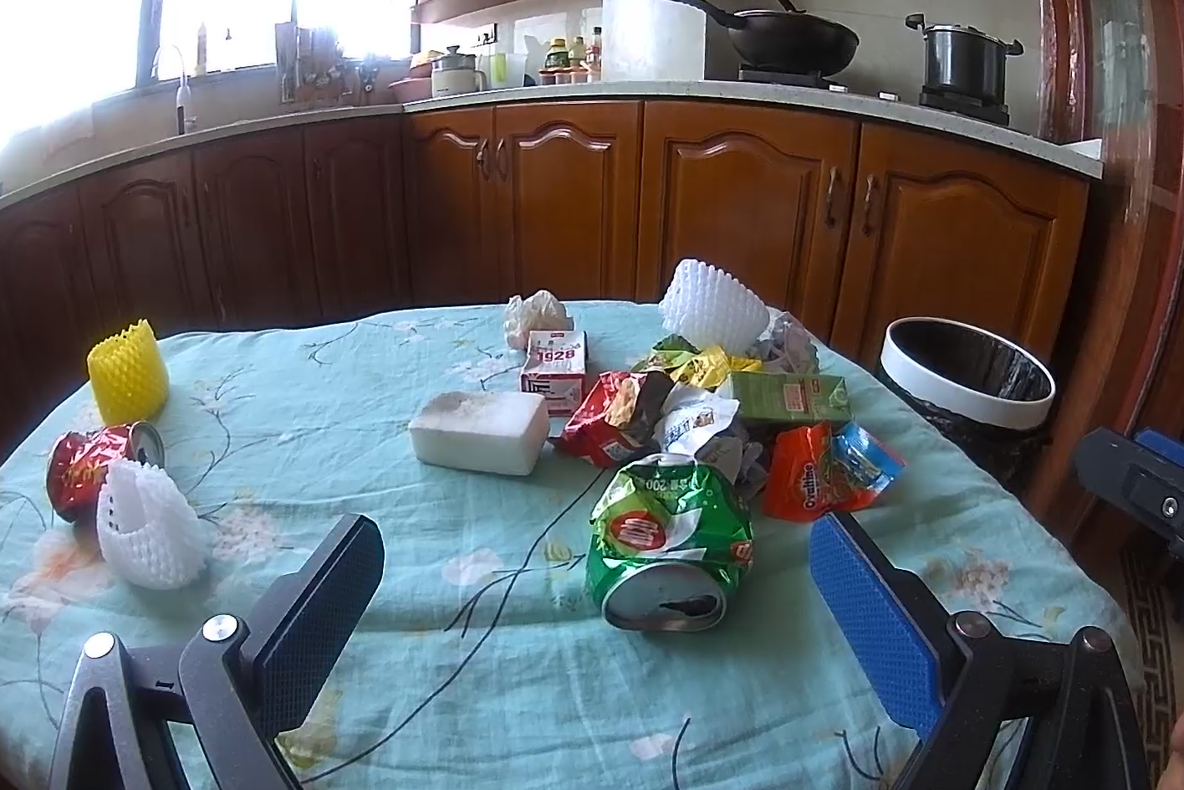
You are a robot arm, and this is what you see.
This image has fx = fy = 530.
<question>To push the red snack wrapper located at (614, 420) toward the orange Ovaltine packet located at (829, 477), should I put my hand on the right or left side of the red snack wrapper located at (614, 420), as seen from the camera?
A: right B: left</question>
<answer>B: left</answer>
<question>If I stand where the camera is, which way do I move my hand to go from the crushed green can located at (670, 554) to the white block located at (481, 432), right or left?
A: left B: right</question>
<answer>A: left</answer>
<question>If you stood in front of the camera looking at it, would the orange Ovaltine packet located at (829, 477) be on your right?
A: yes B: no</question>
<answer>B: no</answer>
<question>With one ping from a sonar on the camera, would it pick up the echo off the red snack wrapper located at (614, 420) before the one off the crushed green can located at (670, 554)?
A: yes B: no</question>
<answer>B: no</answer>
